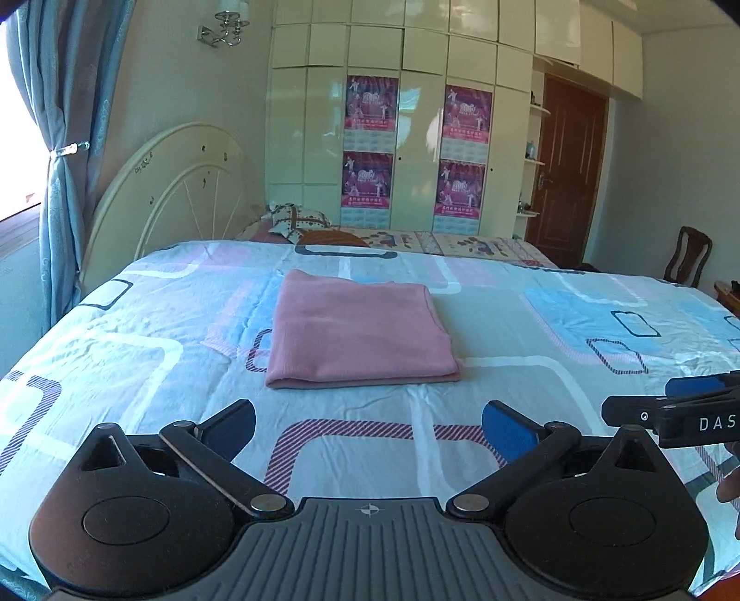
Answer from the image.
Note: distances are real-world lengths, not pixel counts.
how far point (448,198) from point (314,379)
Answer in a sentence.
I get 2.51 m.
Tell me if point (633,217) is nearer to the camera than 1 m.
Nope
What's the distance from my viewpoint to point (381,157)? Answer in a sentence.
It's about 2.42 m away.
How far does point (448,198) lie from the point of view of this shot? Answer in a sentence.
I'd estimate 2.60 m.
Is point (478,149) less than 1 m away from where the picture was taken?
Nope
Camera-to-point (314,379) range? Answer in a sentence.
It's 0.42 m away.
